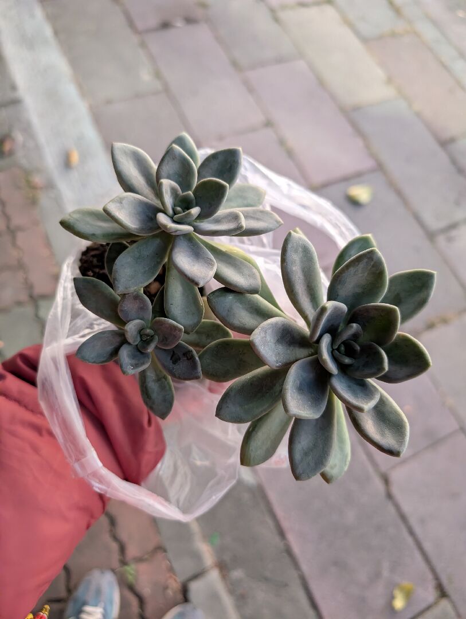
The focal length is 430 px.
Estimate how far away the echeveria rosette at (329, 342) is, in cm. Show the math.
Opposite edges: (367, 235), (296, 479)
Actual span ≈ 17.2 cm
Apparent span = √((367 - 296)² + (479 - 235)²) = 254 px
Distance from the camera = focal length × actual span / apparent span = 430 × 17.2 / 254 = 29.1 cm
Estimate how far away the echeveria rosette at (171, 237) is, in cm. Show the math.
Opposite edges: (60, 220), (281, 223)
Actual span ≈ 15.1 cm
Apparent span = √((281 - 60)² + (223 - 220)²) = 221 px
Distance from the camera = focal length × actual span / apparent span = 430 × 15.1 / 221 = 29.4 cm
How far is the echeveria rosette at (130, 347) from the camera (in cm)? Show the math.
Opposite edges: (74, 282), (201, 376)
Actual span ≈ 11.2 cm
Apparent span = √((201 - 74)² + (376 - 282)²) = 158 px
Distance from the camera = focal length × actual span / apparent span = 430 × 11.2 / 158 = 30.5 cm
